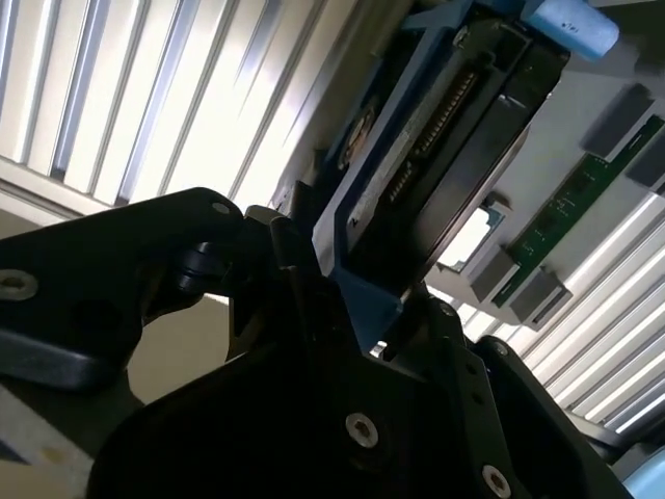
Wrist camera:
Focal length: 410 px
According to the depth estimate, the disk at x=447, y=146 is ten centimetres from the camera.
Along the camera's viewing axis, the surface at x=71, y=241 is eight centimetres out.
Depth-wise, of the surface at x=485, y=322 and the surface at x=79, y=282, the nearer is the surface at x=79, y=282.
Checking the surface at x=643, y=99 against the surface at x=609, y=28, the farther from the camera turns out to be the surface at x=643, y=99.
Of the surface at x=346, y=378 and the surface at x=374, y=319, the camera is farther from the surface at x=374, y=319.
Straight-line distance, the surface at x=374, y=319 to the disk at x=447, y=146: five centimetres.
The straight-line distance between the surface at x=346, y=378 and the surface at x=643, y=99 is twenty-three centimetres.
